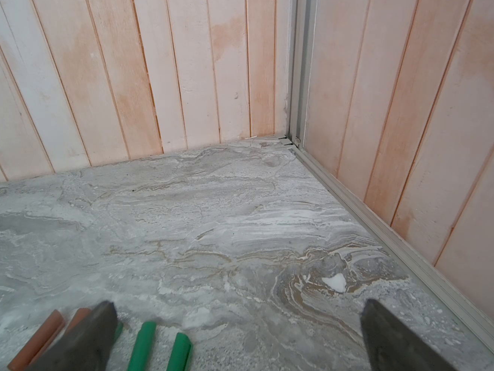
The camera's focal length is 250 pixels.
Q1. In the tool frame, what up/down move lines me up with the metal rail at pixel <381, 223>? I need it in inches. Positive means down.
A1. 4.3

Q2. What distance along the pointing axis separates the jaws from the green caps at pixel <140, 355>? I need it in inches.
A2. 1.9

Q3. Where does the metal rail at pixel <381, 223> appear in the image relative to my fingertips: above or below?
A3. above

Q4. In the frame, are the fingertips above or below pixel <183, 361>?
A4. above

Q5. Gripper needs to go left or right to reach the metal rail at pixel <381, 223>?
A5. right

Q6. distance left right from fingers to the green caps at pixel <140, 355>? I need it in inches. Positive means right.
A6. -3.0

